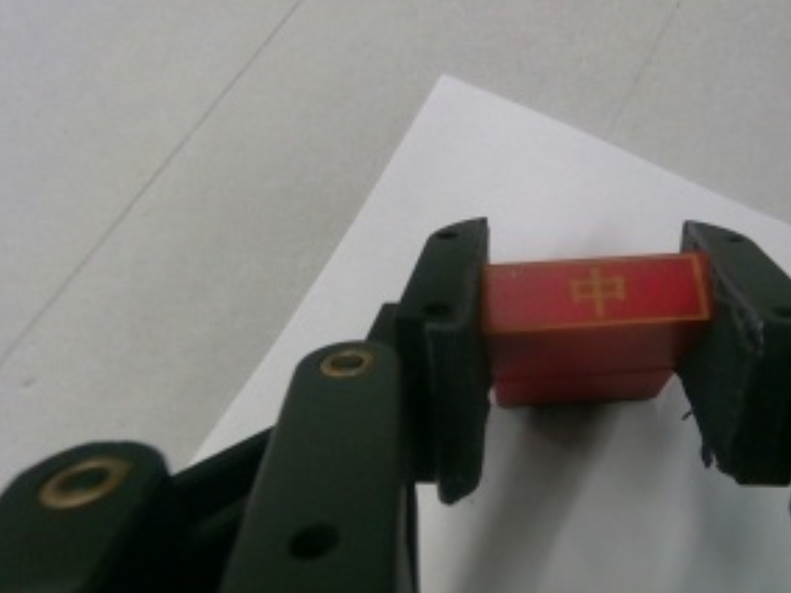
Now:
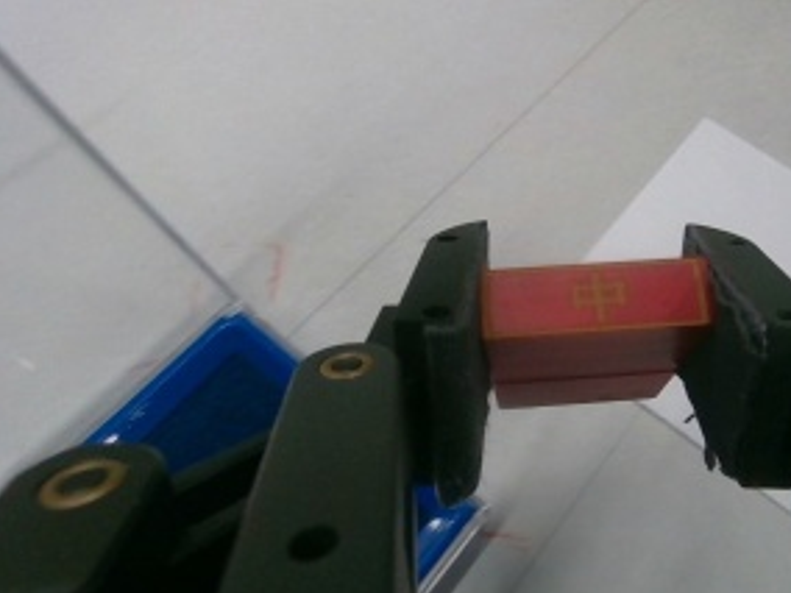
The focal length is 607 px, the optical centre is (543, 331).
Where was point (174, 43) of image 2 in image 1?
out of view
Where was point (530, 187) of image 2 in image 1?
[186, 262]
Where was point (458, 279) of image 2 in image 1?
on the gripper
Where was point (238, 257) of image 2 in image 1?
out of view
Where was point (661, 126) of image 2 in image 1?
[381, 118]
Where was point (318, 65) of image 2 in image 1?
out of view
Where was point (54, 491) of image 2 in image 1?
on the gripper
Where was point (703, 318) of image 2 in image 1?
on the gripper
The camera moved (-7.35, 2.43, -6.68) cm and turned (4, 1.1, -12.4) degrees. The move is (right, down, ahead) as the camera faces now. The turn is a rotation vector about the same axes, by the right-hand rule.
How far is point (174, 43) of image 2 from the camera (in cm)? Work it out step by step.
Match in image 1: out of view, so can't triangulate
Depth by eye ≈ 21.3 cm
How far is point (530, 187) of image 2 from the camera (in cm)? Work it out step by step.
Match in image 1: (186, 262)
Lens distortion: small
Without the rotation = (186, 262) rotated by (-4, -1.1, 12.4) degrees = (193, 228)
Shift in x = 193 − 530 = -337 px
Pixels from centre = 193 − 543 = -350 px
Depth = (focal length × move right − pixels from centre × move ahead) / shift = (607 × (-7.35) − (-350) × (-6.68)) / (-337) = (-4461.45 − 2338) / (-337) = -6799.45 / (-337) = 20.2 cm
